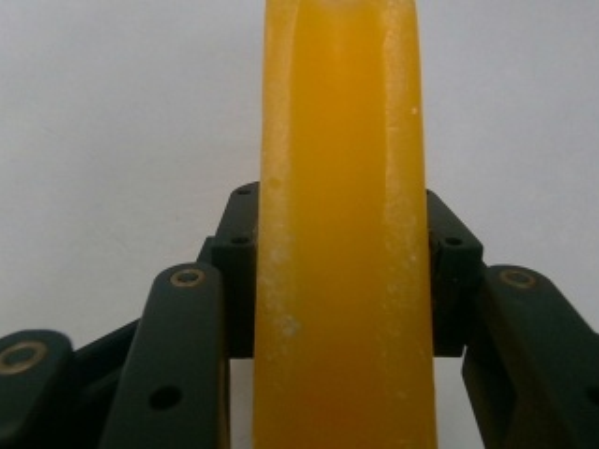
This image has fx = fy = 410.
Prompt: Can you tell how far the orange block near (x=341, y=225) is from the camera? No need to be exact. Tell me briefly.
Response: The camera sees the orange block near (x=341, y=225) at a depth of 8 centimeters.

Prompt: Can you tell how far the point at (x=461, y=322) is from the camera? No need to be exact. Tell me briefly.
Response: The camera sees the point at (x=461, y=322) at a depth of 8 centimeters.

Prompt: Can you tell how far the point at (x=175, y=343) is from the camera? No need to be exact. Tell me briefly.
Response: The camera sees the point at (x=175, y=343) at a depth of 6 centimeters.

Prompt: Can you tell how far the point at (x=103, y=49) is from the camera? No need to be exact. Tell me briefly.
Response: The camera sees the point at (x=103, y=49) at a depth of 15 centimeters.

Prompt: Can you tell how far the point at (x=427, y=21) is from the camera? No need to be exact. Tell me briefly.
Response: The camera sees the point at (x=427, y=21) at a depth of 16 centimeters.

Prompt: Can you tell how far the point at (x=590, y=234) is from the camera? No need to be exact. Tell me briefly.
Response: The camera sees the point at (x=590, y=234) at a depth of 15 centimeters.

